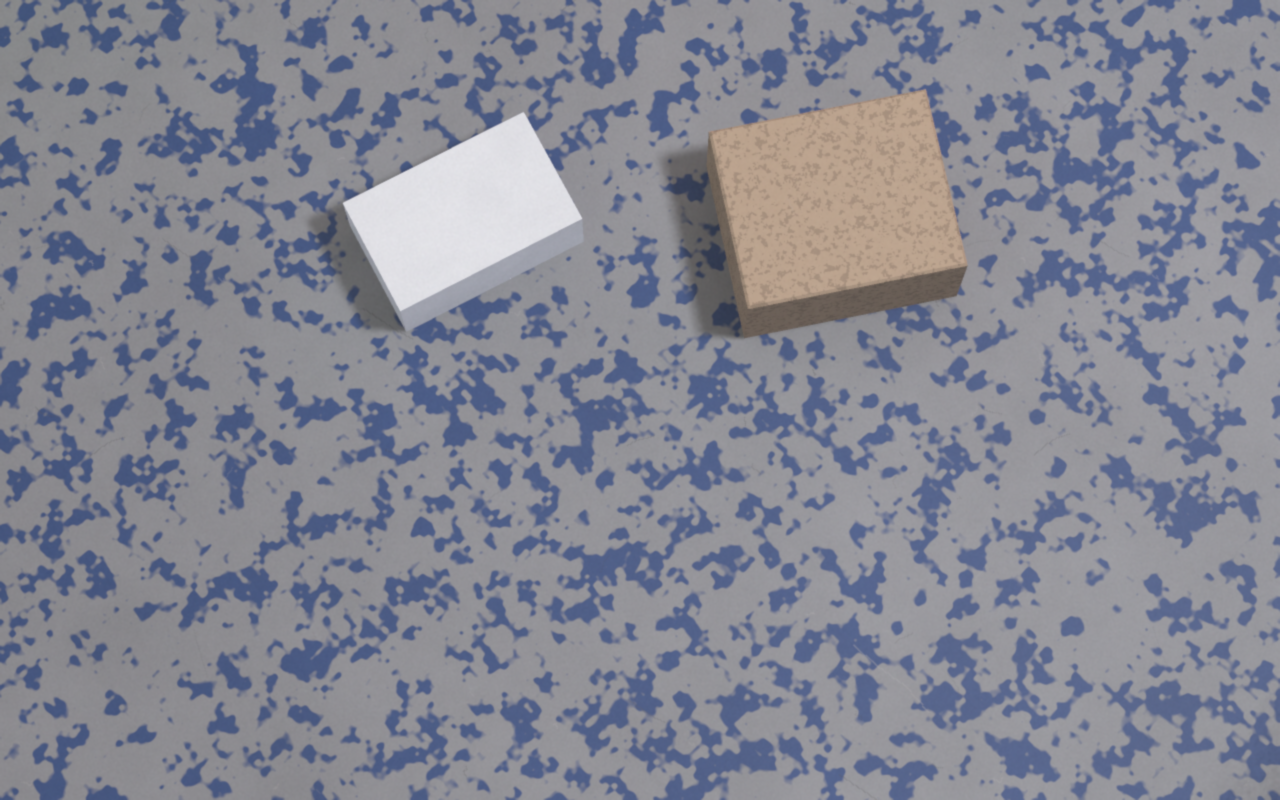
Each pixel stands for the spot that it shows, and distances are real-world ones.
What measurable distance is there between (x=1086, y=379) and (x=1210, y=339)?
0.040m

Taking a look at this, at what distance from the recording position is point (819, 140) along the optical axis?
0.917 meters

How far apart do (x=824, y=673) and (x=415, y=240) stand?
0.176 metres

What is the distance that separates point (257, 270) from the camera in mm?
944

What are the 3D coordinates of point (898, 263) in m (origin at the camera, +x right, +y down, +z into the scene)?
(0.076, -0.040, 0.908)

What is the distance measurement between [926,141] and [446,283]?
148 mm

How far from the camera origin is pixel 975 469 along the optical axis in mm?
930

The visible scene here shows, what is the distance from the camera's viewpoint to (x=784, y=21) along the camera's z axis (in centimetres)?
96.3

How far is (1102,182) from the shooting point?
3.119 feet

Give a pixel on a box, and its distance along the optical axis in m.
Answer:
[835,213], 0.912 m

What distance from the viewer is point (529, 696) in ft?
2.998

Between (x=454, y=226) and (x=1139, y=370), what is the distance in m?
0.211

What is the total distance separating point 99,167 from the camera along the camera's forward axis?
0.952m

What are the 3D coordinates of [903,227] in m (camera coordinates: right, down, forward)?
(0.077, -0.051, 0.911)

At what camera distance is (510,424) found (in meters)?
0.933
